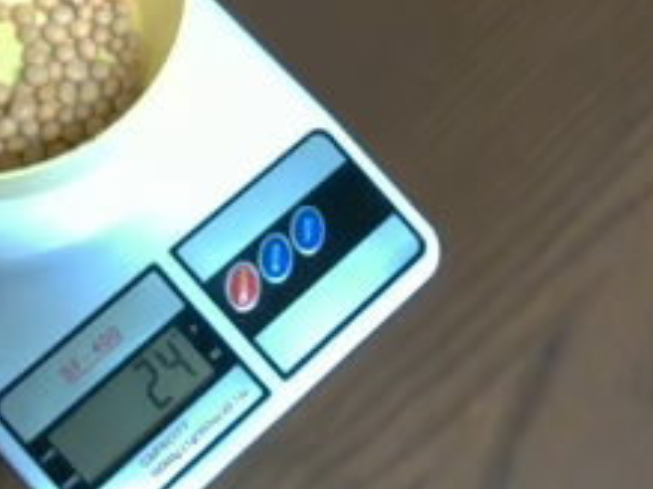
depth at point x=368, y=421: 319 mm
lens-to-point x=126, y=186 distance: 302 mm
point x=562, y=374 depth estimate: 336 mm
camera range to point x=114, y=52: 304 mm
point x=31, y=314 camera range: 290 mm
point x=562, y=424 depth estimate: 330 mm
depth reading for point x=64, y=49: 298 mm
